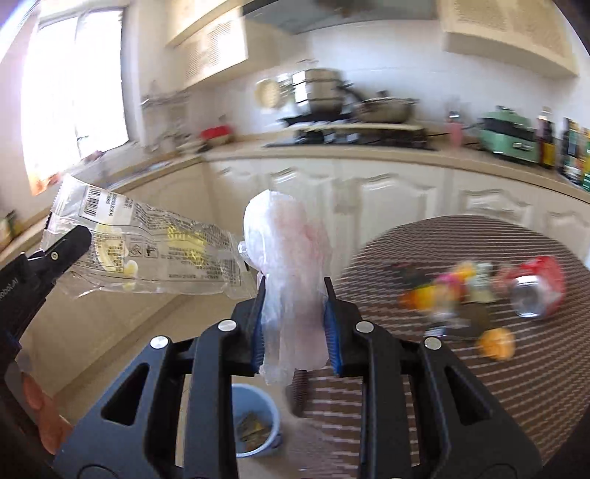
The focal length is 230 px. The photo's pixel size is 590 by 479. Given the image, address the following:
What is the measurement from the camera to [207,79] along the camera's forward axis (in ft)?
4.22

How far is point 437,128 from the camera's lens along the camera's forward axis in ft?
3.15

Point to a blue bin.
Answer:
(254, 423)

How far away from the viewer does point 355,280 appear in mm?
285

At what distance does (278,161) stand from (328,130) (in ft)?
0.87

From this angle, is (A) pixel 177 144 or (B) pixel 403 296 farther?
(A) pixel 177 144

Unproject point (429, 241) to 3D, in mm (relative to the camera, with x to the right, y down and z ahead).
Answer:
(225, 24, 339)

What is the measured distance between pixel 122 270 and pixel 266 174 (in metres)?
0.94

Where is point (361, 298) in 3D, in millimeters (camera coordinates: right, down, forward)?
(77, 84, 254)

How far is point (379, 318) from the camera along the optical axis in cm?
22.1

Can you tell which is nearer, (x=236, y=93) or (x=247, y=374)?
(x=247, y=374)

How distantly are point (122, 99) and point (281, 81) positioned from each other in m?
1.21

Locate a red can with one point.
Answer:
[538, 291]

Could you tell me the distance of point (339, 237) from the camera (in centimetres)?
96.8

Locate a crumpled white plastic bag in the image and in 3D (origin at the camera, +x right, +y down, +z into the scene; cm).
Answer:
(291, 258), at (-0.2, 1.5, 11.1)

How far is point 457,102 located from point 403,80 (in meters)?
0.32

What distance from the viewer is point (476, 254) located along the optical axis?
282 mm

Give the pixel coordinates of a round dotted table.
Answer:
[516,368]

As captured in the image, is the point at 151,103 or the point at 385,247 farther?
the point at 151,103

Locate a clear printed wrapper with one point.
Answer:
(147,254)

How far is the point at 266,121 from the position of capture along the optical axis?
1523 millimetres

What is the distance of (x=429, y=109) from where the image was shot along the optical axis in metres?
0.94
